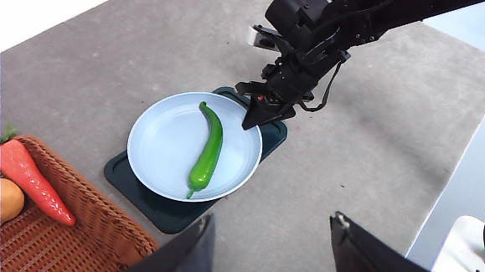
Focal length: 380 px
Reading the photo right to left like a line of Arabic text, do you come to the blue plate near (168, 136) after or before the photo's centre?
After
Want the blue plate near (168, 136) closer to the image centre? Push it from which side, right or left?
Left
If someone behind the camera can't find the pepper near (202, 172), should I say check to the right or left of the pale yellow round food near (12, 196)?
Right
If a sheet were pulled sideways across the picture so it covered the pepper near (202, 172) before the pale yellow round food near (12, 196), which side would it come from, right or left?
Right
